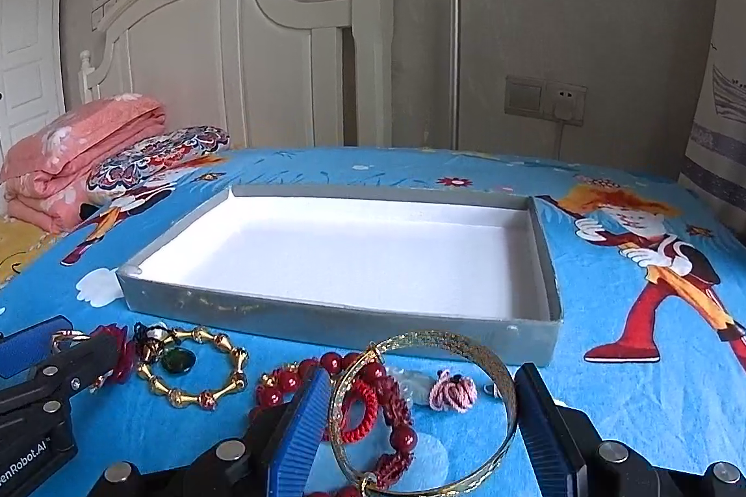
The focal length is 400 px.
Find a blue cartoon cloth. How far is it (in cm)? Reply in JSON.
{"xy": [691, 360], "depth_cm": 20.6}
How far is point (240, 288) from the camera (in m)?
0.266
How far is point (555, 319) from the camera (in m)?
0.203
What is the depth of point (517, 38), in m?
0.724
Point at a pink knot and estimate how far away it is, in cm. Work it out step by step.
Position in the image: (452, 392)
Edges: (432, 387), (476, 401)
Size in pixels = √((476 - 432)² + (401 - 387)²) = 46 px
True size ≈ 2.1 cm
Depth = focal length · true size / size in pixels = 400 · 2.1 / 46 = 18.3 cm
